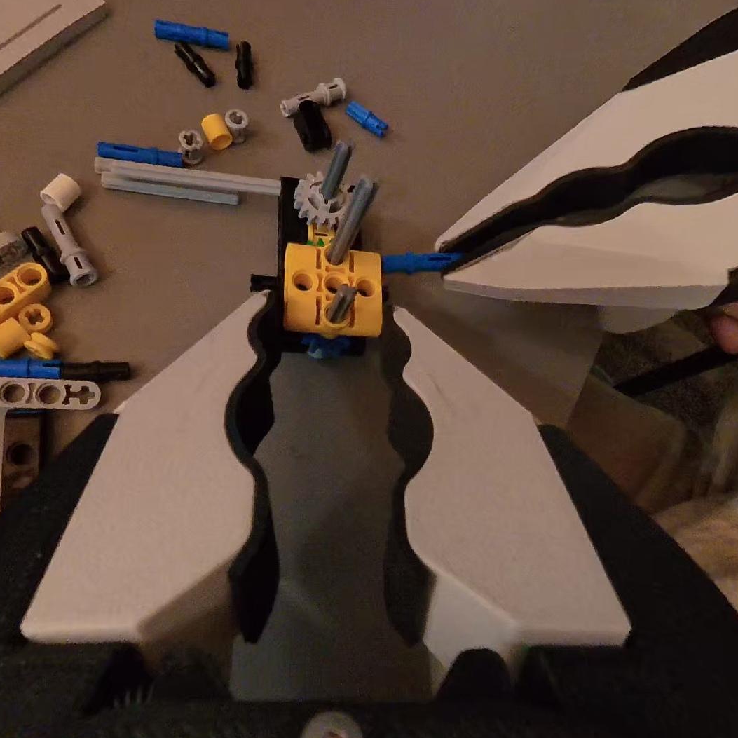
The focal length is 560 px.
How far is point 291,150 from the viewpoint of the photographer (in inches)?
7.35

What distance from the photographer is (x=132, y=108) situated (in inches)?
6.77

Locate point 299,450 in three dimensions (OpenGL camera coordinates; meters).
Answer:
(-0.020, -0.022, -0.157)

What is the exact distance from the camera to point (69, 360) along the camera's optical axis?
144 mm

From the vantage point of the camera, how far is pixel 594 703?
5.9 cm

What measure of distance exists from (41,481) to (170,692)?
39mm

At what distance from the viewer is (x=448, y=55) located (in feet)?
0.742

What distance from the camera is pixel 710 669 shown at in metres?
0.063

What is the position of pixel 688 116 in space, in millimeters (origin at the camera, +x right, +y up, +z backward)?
(80, 64, -146)

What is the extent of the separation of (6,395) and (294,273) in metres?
0.078

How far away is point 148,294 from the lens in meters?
0.156

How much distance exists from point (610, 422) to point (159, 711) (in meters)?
0.230

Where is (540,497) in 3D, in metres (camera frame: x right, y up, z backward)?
(0.024, -0.018, -0.082)

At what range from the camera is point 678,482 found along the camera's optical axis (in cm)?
25.1

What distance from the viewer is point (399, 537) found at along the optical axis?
3.19 inches
